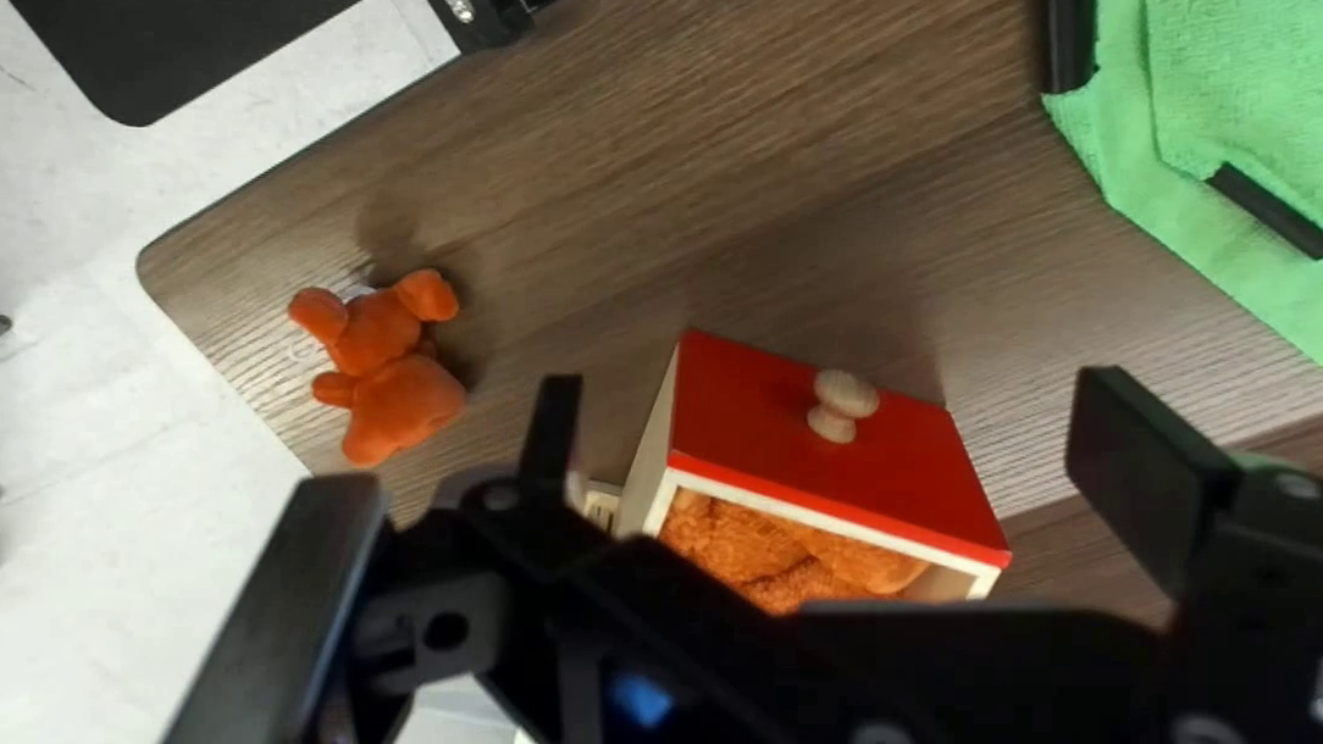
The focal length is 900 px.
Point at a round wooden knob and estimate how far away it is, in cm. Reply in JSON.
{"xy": [846, 398], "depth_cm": 31.4}
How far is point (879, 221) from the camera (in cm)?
32.8
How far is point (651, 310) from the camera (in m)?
0.356
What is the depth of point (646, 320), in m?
0.358
